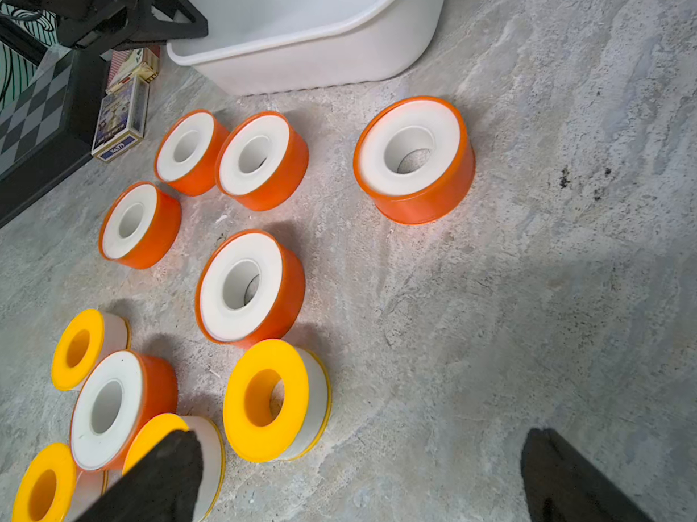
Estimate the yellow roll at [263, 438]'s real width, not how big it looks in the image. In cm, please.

6.0 cm.

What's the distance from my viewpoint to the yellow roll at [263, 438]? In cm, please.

19.4 cm.

